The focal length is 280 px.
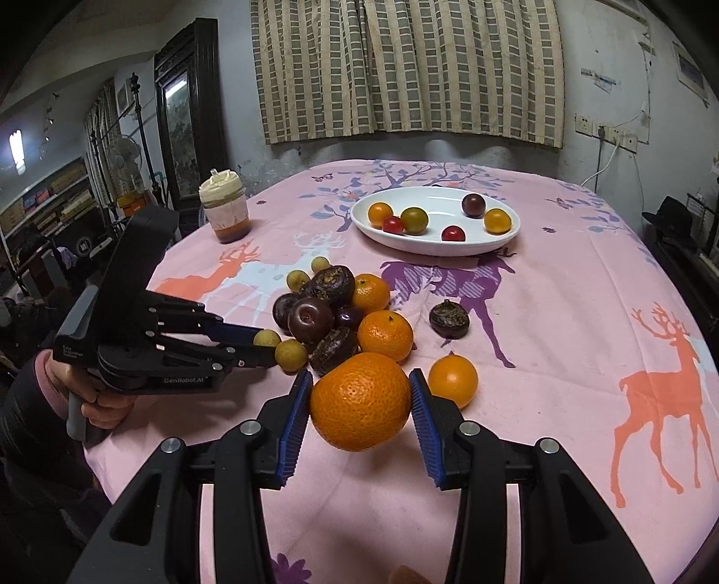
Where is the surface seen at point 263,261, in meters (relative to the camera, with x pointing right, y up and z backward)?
(-0.140, 0.064, -0.375)

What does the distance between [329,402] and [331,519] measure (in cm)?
8.5

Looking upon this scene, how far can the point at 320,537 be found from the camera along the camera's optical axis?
0.11 m

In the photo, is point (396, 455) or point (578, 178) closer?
point (396, 455)

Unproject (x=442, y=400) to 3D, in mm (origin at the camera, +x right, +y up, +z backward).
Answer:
(29, -33, -90)

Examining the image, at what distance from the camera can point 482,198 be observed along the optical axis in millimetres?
401

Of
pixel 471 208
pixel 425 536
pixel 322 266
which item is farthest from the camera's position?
pixel 471 208

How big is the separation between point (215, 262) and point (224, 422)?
29.3 centimetres

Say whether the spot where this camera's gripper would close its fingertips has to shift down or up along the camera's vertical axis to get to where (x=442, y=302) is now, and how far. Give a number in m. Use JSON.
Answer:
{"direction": "up", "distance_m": 0.040}

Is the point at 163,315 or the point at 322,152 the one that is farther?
the point at 322,152

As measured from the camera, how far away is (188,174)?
1394 mm

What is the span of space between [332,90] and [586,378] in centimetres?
126.6

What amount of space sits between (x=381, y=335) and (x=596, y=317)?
0.23m

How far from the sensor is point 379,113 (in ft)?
3.08

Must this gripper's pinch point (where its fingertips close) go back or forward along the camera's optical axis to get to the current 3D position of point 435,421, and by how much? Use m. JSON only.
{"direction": "back", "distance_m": 0.050}

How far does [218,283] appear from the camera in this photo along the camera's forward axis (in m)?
0.34

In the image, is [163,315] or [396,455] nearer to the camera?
[396,455]

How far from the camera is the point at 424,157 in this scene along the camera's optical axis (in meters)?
1.09

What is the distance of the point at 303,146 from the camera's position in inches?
49.89

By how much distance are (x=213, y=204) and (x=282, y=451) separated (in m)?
0.46

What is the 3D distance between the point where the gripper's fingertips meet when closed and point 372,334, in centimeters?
7.6

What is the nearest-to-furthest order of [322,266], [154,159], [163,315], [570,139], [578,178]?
1. [163,315]
2. [322,266]
3. [570,139]
4. [578,178]
5. [154,159]

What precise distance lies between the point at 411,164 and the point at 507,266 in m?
0.55

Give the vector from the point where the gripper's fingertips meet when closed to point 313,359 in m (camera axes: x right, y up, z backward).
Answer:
(-0.036, -0.003, -0.073)

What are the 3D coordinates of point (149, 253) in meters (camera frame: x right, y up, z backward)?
(-0.108, 0.027, -0.109)

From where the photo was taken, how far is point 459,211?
1.429 feet

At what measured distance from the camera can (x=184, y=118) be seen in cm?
114.1
